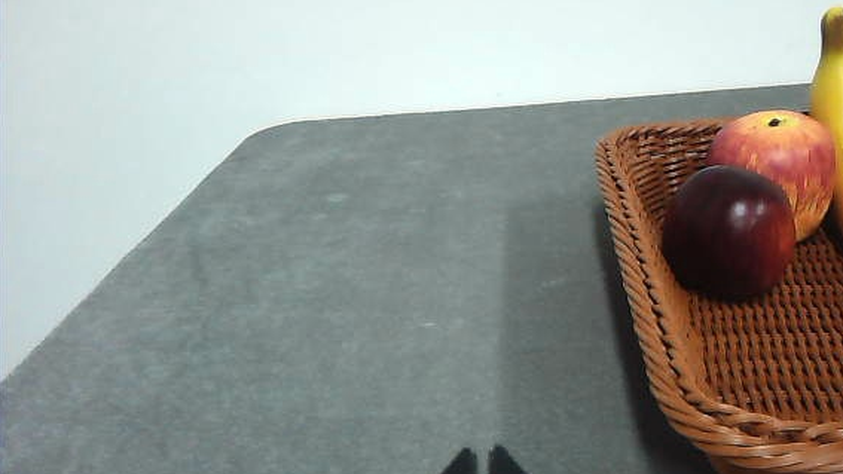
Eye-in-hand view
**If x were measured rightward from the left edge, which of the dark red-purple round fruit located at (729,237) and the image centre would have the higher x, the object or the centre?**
the object

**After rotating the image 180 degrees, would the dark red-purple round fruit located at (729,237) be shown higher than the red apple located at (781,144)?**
yes

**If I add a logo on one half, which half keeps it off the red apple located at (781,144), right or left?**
left

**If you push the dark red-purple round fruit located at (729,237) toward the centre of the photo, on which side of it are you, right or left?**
right

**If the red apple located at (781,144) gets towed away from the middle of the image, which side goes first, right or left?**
right

